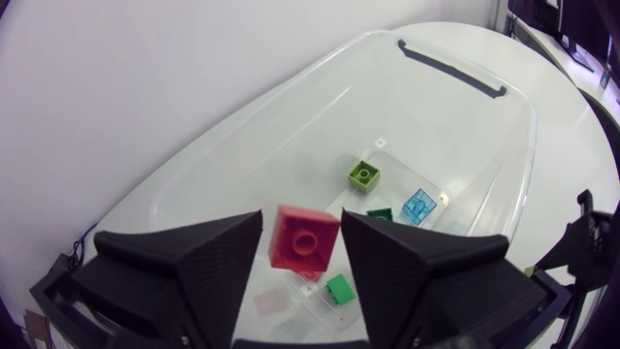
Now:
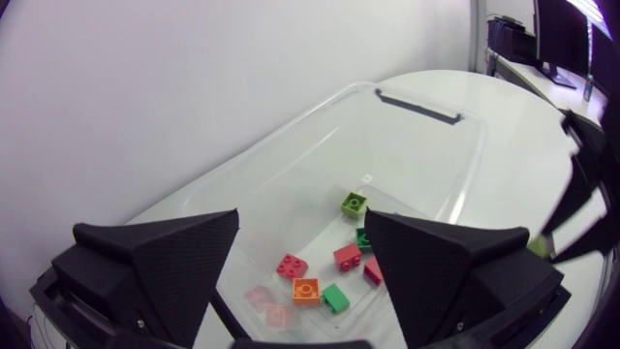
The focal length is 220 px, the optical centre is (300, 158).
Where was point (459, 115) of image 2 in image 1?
[503, 89]
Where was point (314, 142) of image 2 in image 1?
[318, 106]
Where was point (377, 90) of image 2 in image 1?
[400, 42]
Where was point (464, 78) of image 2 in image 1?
[483, 35]
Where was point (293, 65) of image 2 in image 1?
[292, 9]
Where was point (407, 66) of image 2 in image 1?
[421, 15]
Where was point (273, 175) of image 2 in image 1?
[265, 153]
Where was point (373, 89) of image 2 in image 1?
[395, 40]
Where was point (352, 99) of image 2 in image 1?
[367, 50]
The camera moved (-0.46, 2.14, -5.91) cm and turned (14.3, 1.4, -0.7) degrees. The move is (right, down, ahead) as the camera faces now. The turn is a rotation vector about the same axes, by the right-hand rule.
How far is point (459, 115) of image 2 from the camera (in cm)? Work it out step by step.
In image 1: (503, 89)
Lens distortion: too large to triangulate
Estimated depth: about 19.6 cm
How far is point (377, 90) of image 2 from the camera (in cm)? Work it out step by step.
In image 1: (400, 42)
Lens distortion: too large to triangulate
Estimated depth: about 27.2 cm
